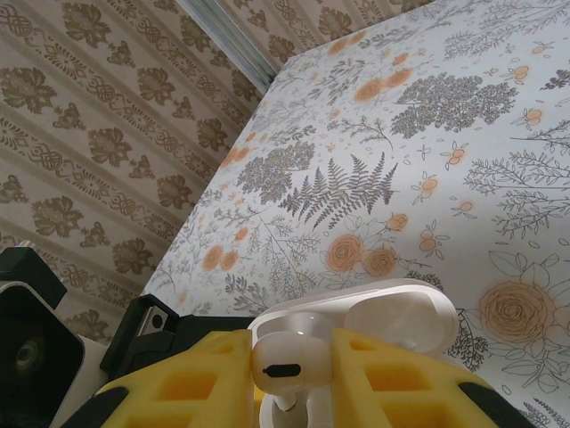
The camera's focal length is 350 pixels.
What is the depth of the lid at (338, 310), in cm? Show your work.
Actual size ≈ 5.0 cm
Edge pixels: (272, 307), (457, 318)
Apparent size = sqrt((457 - 272)^2 + (318 - 307)^2) = 185 px
Depth = focal length * actual size / apparent size = 350 * 5.0 / 185 = 9.5 cm
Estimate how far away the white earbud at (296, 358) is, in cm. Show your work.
Actual size ≈ 1.8 cm
Edge pixels: (256, 385), (323, 341)
Apparent size = sqrt((323 - 256)^2 + (385 - 341)^2) = 80 px
Depth = focal length * actual size / apparent size = 350 * 1.8 / 80 = 7.9 cm
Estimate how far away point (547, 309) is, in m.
0.204
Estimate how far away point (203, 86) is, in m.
0.694
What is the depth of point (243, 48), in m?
0.719
